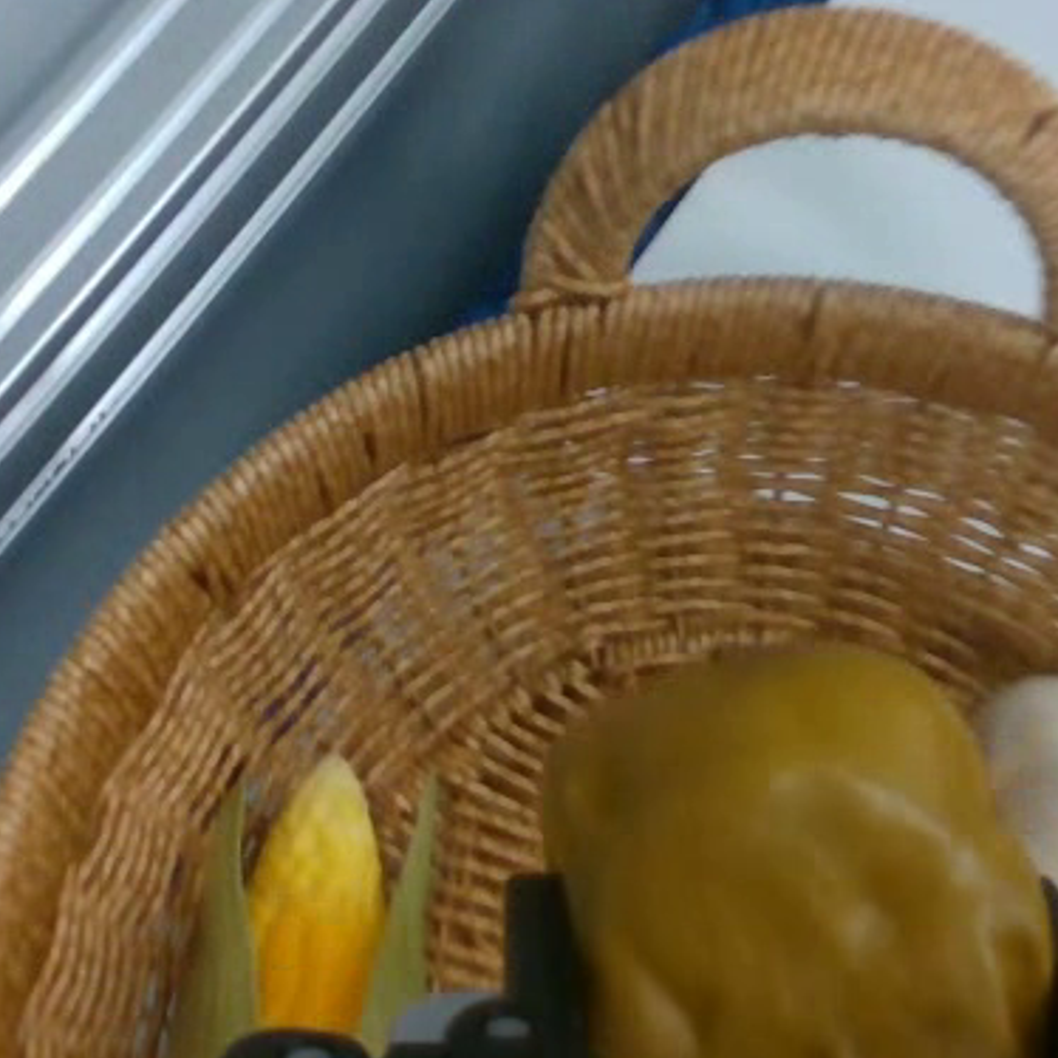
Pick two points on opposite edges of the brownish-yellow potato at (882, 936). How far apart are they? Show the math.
Physical size ~ 4.2 cm
Edge pixels: (583, 953), (1049, 927)
Size in the image = sqrt((1049 - 583)**2 + (953 - 927)**2) = 467 px
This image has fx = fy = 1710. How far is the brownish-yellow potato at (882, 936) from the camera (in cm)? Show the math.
Distance from the camera = focal length * physical size / size in the image = 1710 * 4.2 / 467 = 15.4 cm
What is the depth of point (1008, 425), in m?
0.34
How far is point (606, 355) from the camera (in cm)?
35.3
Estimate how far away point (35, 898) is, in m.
0.30
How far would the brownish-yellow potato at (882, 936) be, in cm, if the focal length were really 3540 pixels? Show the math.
Distance from the camera = focal length * physical size / size in the image = 3540 * 4.2 / 467 = 31.8 cm
